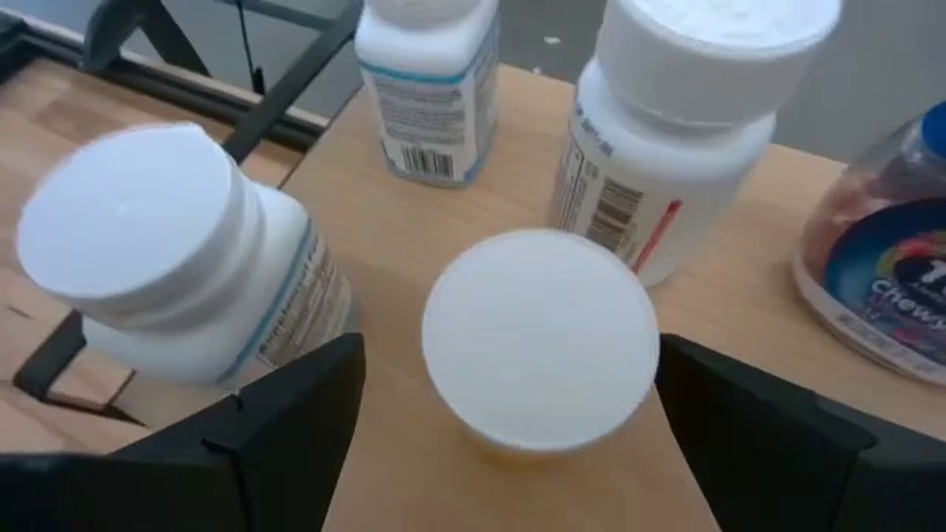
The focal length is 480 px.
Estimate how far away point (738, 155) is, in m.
0.110
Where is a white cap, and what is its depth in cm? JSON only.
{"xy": [540, 339], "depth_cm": 9.3}
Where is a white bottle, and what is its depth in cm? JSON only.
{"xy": [698, 65], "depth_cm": 9.2}
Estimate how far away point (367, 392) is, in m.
0.153
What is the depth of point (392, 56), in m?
0.142
